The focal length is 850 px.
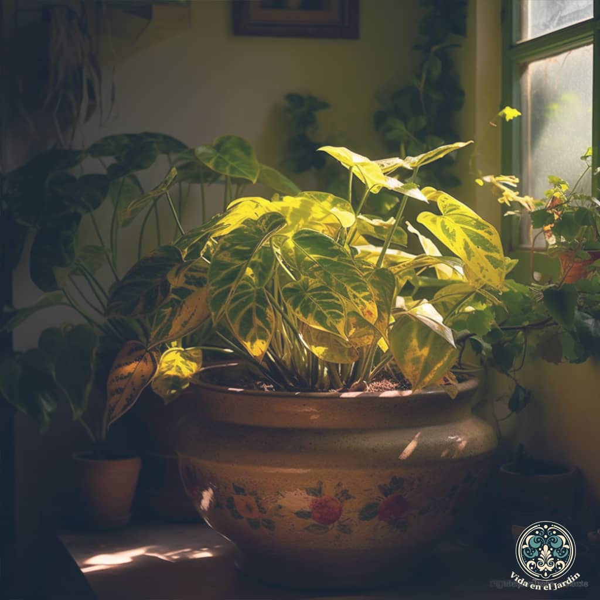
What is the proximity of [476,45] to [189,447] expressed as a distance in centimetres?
96

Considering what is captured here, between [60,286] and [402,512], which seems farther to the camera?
[60,286]

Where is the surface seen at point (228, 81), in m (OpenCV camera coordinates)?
(-0.15, -0.47, 1.83)

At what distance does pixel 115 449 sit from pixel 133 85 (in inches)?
29.8

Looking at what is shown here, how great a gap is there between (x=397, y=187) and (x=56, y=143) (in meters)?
0.92

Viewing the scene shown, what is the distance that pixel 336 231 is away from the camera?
1.23 meters

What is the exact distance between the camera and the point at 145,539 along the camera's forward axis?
1506 millimetres

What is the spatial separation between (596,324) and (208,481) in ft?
1.88

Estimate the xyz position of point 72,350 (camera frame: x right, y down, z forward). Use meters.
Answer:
(-0.40, 0.09, 1.51)

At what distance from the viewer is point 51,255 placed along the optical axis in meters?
1.53

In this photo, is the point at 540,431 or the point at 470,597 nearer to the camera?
the point at 470,597

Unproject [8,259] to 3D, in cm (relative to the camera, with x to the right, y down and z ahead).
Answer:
(-58, -8, 170)

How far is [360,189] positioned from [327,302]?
83 centimetres

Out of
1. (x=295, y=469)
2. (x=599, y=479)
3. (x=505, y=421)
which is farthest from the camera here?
(x=505, y=421)

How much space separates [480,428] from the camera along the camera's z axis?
3.88 ft

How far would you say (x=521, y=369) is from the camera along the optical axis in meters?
1.50

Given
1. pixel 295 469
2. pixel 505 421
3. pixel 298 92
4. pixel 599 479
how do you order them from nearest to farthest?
pixel 295 469 → pixel 599 479 → pixel 505 421 → pixel 298 92

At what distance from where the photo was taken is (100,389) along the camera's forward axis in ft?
5.47

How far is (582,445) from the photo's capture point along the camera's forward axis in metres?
1.33

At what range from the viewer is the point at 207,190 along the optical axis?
72.5 inches

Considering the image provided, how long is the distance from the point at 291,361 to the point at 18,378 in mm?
552

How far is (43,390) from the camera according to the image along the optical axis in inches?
58.4
